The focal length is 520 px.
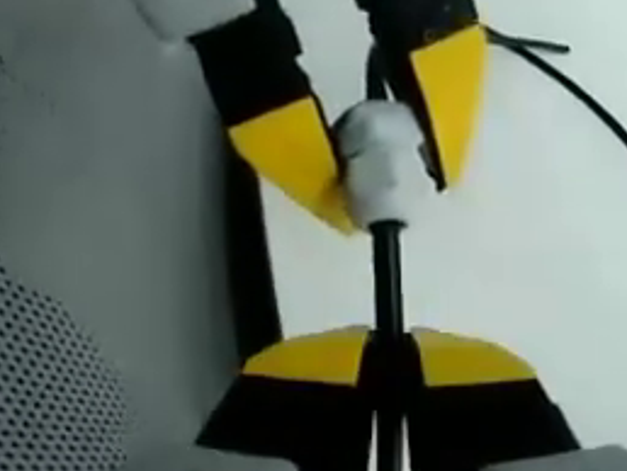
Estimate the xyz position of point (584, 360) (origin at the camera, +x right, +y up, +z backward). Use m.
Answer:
(0.141, -0.076, -0.248)

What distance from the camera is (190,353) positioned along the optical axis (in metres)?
0.232

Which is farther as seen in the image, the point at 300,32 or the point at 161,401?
the point at 300,32

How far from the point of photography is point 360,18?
1.082ft

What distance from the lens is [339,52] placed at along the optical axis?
31.4cm

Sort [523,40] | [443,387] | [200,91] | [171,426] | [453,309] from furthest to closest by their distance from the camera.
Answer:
[523,40] → [200,91] → [453,309] → [171,426] → [443,387]

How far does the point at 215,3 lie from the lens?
0.301 feet

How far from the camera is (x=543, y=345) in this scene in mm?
250

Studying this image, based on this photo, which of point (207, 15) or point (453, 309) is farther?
point (453, 309)

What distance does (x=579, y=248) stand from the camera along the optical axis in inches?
10.89

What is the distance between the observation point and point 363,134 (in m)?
0.114

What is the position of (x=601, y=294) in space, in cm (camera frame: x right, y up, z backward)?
(16.3, -4.3, -26.5)

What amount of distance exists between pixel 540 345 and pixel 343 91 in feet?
0.613

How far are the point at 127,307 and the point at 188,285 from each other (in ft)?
0.105

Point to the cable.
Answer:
(385,273)

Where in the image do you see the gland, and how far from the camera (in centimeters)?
[375, 142], 11.3 centimeters

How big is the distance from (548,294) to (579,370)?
1.85 inches

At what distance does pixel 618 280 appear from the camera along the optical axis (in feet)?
0.886

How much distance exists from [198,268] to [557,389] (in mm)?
191
